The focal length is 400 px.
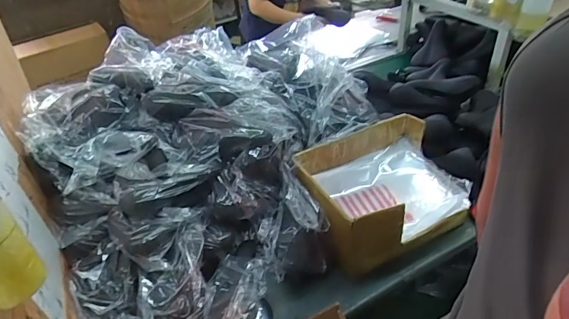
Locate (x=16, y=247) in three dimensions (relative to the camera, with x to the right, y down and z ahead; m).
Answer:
(-0.342, 0.112, 0.508)

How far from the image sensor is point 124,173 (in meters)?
1.006

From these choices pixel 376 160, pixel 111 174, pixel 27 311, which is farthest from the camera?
pixel 376 160

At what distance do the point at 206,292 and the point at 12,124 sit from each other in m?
0.644

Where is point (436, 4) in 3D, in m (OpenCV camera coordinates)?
(0.810, -0.826, 2.119)

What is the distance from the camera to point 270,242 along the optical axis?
3.564 ft

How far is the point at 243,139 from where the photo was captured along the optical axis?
1.027 metres

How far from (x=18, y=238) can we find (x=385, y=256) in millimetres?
828

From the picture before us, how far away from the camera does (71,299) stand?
0.921 metres

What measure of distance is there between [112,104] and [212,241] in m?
0.474

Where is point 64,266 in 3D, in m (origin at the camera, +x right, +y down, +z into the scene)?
(-0.532, 0.260, 0.965)

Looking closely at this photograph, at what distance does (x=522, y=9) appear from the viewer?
1.673 metres

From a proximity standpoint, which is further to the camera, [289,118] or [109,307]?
[289,118]

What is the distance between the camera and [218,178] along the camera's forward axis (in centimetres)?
104.8

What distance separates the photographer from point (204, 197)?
1.062m

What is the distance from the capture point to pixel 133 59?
1.178 m

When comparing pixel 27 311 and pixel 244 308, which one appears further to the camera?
pixel 244 308

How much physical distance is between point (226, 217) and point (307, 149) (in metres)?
0.297

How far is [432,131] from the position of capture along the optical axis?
137.9 centimetres

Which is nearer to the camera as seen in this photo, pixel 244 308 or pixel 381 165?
pixel 244 308

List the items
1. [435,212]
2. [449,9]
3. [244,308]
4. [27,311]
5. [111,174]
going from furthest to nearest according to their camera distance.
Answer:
[449,9], [435,212], [111,174], [244,308], [27,311]

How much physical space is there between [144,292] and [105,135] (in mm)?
422

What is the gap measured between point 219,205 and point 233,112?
249 mm
